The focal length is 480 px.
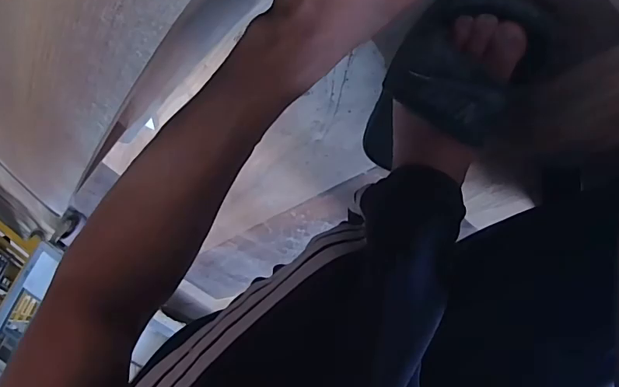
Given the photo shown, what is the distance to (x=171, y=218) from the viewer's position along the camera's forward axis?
31.8cm

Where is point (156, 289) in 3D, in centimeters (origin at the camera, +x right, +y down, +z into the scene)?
(-11.3, 7.1, 33.5)

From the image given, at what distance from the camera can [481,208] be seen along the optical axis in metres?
0.594

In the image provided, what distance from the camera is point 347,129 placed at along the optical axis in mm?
588

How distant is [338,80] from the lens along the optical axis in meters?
0.525

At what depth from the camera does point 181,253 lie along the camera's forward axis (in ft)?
1.130

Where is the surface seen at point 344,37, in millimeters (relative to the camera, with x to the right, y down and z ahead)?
(21, -101, 298)

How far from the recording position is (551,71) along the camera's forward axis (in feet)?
1.212

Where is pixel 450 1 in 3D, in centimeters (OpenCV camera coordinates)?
(11.3, -15.7, 35.9)

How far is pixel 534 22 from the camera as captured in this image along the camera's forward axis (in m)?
0.333

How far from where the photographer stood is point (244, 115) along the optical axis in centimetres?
31.6

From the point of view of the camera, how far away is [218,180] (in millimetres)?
335
